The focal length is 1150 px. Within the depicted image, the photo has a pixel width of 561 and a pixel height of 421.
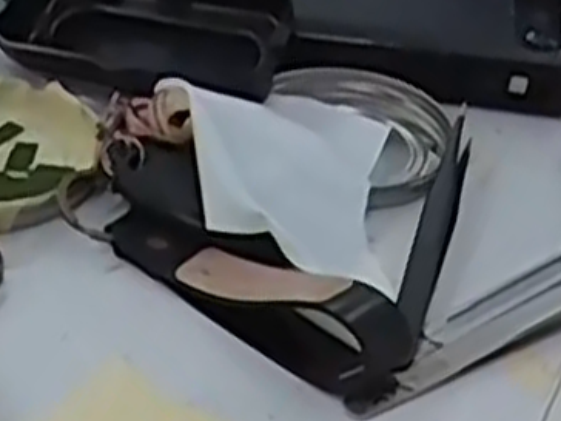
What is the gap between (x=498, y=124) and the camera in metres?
0.44

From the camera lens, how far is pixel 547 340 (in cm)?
34.2

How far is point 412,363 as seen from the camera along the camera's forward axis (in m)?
0.33

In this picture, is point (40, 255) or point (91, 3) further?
point (91, 3)

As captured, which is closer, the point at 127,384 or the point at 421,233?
the point at 127,384

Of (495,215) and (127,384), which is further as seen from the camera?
(495,215)

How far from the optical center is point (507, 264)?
36.9 cm

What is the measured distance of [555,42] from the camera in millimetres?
450

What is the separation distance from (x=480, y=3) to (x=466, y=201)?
0.361 ft

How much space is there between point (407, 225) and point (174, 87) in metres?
0.09

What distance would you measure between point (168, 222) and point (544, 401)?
12.6 centimetres

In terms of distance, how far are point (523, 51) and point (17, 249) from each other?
208 millimetres

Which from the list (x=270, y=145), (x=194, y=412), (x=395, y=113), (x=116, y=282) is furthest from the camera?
(x=395, y=113)

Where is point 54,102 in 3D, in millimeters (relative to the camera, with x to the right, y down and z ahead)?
(-80, -38, 415)

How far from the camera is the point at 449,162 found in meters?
0.39

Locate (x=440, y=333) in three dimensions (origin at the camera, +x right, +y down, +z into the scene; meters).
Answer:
(0.047, 0.037, 0.339)

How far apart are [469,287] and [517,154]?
0.08 m

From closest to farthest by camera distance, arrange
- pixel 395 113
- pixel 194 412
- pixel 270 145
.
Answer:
pixel 194 412 < pixel 270 145 < pixel 395 113

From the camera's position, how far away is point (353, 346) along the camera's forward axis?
31.6 centimetres

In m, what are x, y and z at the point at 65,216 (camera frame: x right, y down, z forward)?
(-0.067, 0.002, 0.360)

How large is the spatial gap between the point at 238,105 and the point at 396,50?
80mm

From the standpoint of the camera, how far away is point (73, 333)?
33.7cm

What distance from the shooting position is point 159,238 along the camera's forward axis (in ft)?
1.17
